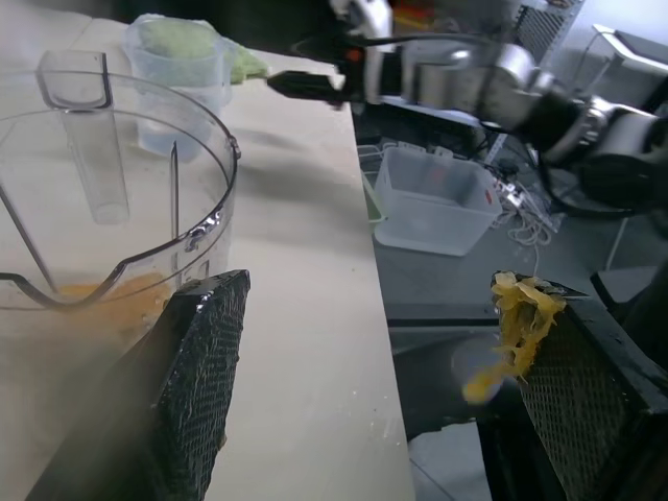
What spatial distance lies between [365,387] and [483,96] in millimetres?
263

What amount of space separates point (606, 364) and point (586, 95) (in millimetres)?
367

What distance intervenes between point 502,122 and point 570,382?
33.5 cm

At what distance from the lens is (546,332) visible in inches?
3.19

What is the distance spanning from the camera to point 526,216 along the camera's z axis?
5.118 ft

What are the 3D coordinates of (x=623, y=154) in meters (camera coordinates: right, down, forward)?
(0.226, -0.075, 0.315)

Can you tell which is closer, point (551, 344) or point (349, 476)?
point (551, 344)

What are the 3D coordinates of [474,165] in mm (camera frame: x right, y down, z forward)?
(476, -291, 1384)

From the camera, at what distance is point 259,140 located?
1.675ft

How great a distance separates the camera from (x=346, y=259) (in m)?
0.41

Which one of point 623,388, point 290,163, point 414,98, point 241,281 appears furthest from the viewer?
point 290,163

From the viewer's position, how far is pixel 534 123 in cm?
35.0

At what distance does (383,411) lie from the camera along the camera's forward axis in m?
0.31

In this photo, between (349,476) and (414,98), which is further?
(414,98)

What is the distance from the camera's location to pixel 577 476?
0.07 meters

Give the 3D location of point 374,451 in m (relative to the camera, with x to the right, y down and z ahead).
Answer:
(0.029, 0.143, 0.290)

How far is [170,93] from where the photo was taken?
0.682ft

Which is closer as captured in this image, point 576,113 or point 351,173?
point 576,113

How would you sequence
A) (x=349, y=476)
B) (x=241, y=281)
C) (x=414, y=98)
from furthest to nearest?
(x=414, y=98), (x=349, y=476), (x=241, y=281)

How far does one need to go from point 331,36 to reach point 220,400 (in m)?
0.38

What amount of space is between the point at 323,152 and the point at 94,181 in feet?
1.09

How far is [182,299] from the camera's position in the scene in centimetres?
7.4

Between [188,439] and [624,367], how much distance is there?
0.07 m
